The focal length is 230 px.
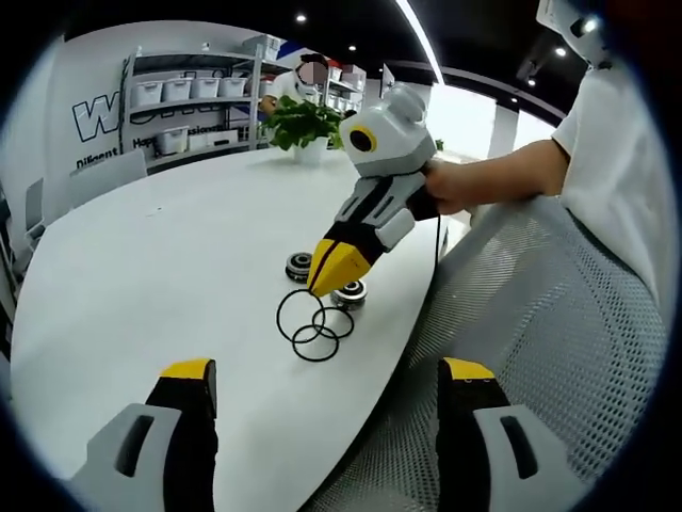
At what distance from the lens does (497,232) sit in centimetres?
25.1

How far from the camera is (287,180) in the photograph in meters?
0.649

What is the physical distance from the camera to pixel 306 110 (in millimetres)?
752

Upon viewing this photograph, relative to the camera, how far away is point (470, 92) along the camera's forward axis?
361.4 cm

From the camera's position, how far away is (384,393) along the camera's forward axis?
0.173m

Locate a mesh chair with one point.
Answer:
(512, 321)

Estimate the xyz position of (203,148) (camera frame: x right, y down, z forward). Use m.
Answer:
(-1.403, -1.168, 1.853)

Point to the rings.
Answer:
[317,339]

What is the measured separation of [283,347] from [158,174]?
42.02 inches

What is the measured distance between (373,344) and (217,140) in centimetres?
274.4

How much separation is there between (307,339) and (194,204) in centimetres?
45.2

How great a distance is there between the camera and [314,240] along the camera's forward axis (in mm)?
363

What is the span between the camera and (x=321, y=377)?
6.93 inches

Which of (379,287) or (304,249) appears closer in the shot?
(379,287)

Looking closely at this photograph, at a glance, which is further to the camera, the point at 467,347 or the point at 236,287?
the point at 236,287

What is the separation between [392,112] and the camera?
154 mm

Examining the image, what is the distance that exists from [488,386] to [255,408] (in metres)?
0.161

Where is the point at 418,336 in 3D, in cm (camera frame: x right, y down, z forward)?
(9.6, 8.9, 24.2)

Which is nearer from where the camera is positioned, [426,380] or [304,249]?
[426,380]
